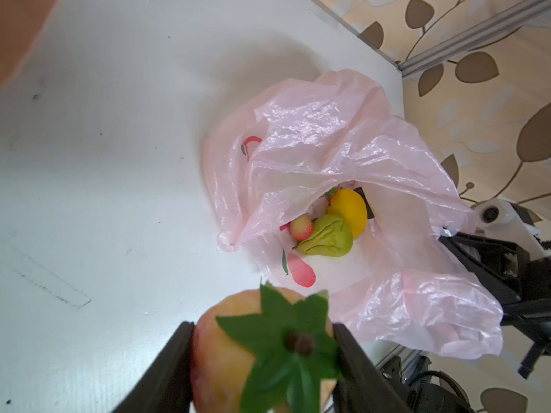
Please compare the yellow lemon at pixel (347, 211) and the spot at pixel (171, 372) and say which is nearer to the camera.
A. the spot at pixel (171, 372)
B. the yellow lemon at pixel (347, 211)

A

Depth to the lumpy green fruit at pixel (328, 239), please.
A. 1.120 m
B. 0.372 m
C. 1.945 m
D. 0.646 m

B

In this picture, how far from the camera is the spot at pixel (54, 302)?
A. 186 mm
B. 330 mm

A

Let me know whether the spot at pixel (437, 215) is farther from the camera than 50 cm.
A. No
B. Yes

A

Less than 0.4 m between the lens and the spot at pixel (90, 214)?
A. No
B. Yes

B

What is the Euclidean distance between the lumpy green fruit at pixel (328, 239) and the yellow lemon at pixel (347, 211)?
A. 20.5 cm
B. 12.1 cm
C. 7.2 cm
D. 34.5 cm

C

